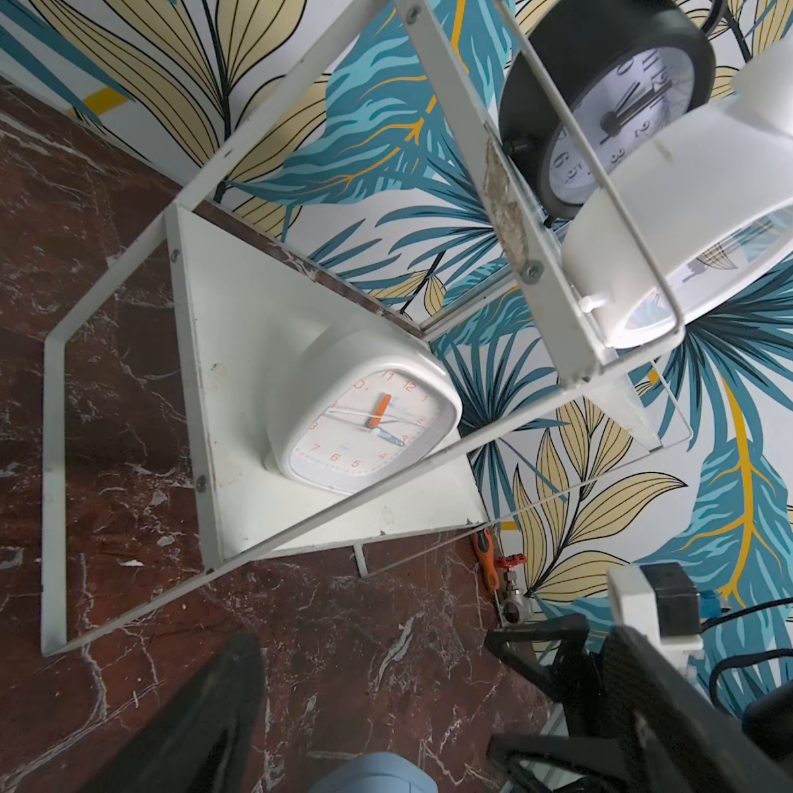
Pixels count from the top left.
> how much do i slide the jaws over and up or down so they're lined up on the clock at pixel (626, 53)
(in meters)
0.076 m to the right; 0.121 m up
> Along the gripper's axis, how far is the clock at pixel (626, 53) ahead of the jaws in meters?
about 0.150 m
